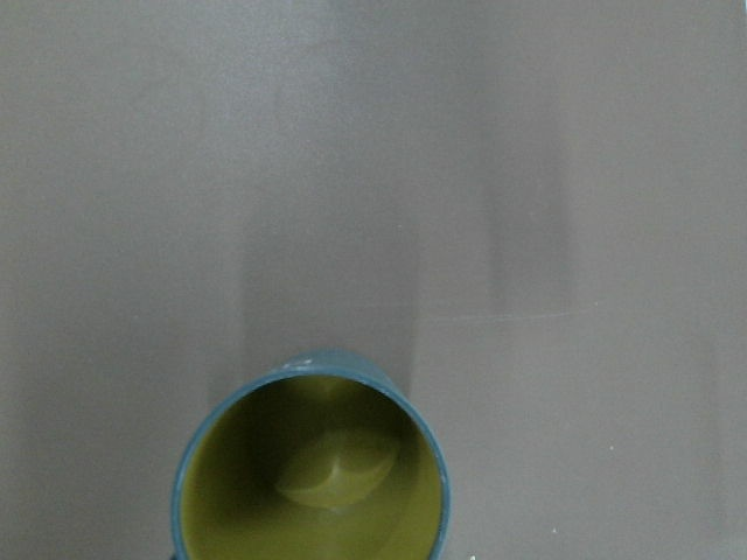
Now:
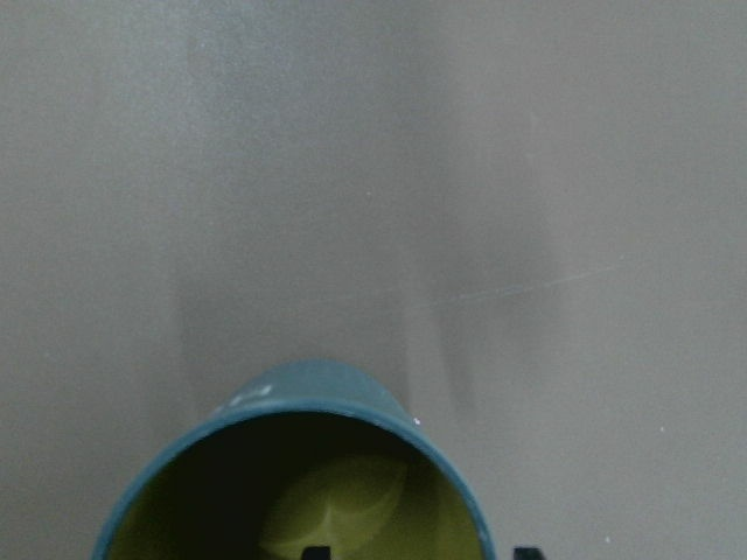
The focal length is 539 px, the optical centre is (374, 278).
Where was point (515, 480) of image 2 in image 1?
[485, 470]
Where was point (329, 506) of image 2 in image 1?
[335, 466]
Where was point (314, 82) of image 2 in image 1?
[369, 133]
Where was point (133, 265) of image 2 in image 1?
[211, 258]
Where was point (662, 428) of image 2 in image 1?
[612, 447]
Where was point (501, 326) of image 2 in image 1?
[491, 345]
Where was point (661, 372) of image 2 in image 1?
[617, 401]
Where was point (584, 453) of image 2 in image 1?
[544, 457]
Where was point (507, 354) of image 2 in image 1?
[492, 368]
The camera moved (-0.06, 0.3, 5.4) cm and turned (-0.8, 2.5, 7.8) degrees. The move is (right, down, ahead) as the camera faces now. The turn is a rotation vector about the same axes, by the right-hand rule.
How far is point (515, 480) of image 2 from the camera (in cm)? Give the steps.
In image 1: (485, 470)
Lens distortion: small
Without the rotation = (485, 470) rotated by (0.8, -2.5, -7.8) degrees = (484, 445)
Disparity in y = 445 - 480 = -35 px
Pixels from centre = 445 - 278 = 167 px
Depth = (focal length * move down - pixels from centre * move ahead) / disparity = (539 * 0.3 - 167 * 5.4) / (-35) = (161.7 - 901.8) / (-35) = -740.1 / (-35) = 21.1 cm
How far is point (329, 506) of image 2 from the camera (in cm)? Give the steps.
In image 1: (335, 466)
Lens distortion: small
Without the rotation = (335, 466) rotated by (0.8, -2.5, -7.8) degrees = (337, 463)
Disparity in y = 463 - 506 = -43 px
Pixels from centre = 463 - 278 = 185 px
Depth = (focal length * move down - pixels from centre * move ahead) / disparity = (539 * 0.3 - 185 * 5.4) / (-43) = (161.7 - 999) / (-43) = -837.3 / (-43) = 19.5 cm
